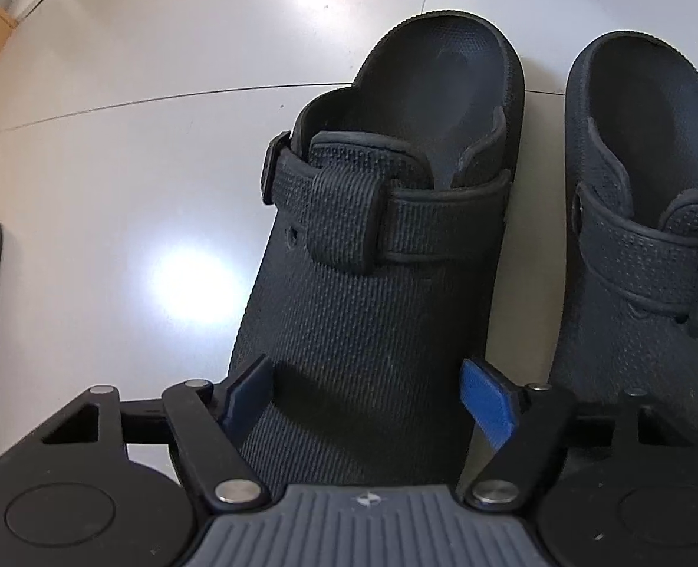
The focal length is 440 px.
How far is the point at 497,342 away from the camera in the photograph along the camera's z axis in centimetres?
20.2

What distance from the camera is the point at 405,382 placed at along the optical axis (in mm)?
137

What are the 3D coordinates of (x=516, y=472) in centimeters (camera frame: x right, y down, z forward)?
(2.6, 3.0, 6.1)

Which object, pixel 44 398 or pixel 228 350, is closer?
pixel 228 350

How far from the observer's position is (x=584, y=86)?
0.156 metres

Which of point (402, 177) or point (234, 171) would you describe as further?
point (234, 171)

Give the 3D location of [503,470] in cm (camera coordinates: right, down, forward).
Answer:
(2.4, 3.0, 6.2)

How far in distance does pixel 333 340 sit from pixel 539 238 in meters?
0.130

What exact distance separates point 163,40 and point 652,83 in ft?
1.346

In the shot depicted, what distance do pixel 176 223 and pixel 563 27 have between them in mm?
297

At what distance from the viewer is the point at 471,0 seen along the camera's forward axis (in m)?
0.258

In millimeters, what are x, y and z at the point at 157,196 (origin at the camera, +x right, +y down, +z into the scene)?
(-140, -62, 294)

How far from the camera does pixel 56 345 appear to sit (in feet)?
0.971

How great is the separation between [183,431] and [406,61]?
7.37 inches

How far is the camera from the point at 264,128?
279mm

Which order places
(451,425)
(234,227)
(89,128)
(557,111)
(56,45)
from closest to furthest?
1. (451,425)
2. (557,111)
3. (234,227)
4. (89,128)
5. (56,45)

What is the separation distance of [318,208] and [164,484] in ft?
0.305

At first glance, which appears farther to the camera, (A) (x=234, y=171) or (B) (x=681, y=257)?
(A) (x=234, y=171)

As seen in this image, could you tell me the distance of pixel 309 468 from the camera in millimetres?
139

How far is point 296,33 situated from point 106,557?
342mm

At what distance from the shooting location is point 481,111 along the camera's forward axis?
17.7cm

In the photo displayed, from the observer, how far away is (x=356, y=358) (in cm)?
13.6

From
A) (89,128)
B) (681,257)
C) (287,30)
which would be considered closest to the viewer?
(681,257)
